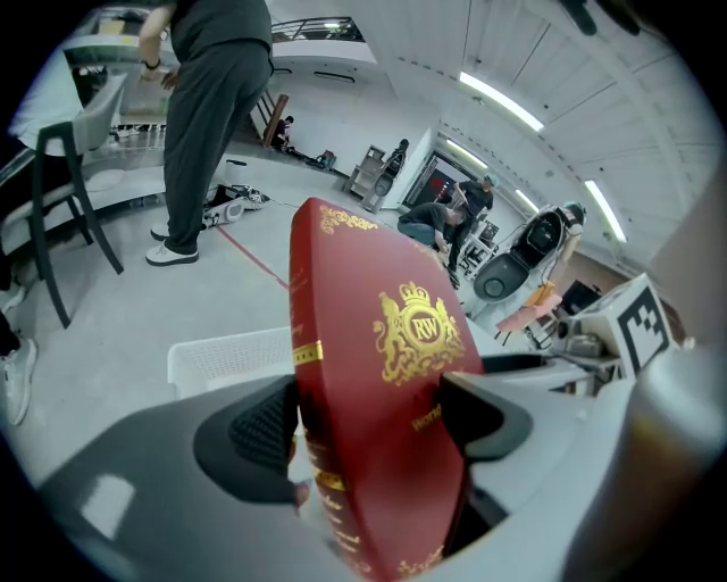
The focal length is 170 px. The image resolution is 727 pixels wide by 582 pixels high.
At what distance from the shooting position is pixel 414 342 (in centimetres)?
10.9

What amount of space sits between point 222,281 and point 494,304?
5.938 feet

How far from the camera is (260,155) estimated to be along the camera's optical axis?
1.764m

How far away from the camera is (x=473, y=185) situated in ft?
7.014

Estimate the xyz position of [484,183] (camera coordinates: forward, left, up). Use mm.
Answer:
(2049, -1772, 1624)

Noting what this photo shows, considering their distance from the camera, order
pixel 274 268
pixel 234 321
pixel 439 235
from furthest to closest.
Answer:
pixel 439 235 > pixel 274 268 > pixel 234 321

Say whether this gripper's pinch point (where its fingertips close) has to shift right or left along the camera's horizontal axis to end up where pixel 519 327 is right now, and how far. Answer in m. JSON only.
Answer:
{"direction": "right", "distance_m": 1.389}

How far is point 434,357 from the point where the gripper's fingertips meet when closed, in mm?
40

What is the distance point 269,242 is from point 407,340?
1.138 meters

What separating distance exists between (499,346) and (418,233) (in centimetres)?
173.7

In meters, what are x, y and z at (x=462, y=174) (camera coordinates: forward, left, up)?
(4.996, -3.426, 4.179)

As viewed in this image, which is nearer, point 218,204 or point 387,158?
point 218,204

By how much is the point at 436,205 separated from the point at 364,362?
2.238m

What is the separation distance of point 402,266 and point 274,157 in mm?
3222

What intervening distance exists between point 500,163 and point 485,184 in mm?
2415

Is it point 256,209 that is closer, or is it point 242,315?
point 242,315

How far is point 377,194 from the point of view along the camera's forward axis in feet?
10.964

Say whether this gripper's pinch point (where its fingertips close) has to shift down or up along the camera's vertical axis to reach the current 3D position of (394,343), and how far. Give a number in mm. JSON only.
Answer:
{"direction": "up", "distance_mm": 20}

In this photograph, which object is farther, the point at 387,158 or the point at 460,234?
the point at 387,158

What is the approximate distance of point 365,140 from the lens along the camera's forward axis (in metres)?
3.163

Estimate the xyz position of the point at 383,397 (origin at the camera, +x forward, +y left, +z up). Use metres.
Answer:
(0.086, -0.009, -0.060)

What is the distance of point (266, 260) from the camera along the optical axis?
2.808 feet

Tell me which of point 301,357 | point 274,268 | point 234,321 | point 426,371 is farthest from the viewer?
point 274,268

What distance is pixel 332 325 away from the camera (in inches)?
3.46

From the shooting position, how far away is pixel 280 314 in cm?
67.3

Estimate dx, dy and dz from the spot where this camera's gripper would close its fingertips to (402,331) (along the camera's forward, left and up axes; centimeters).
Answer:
(-0.2, -1.5, 2.7)

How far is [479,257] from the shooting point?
369.7 cm
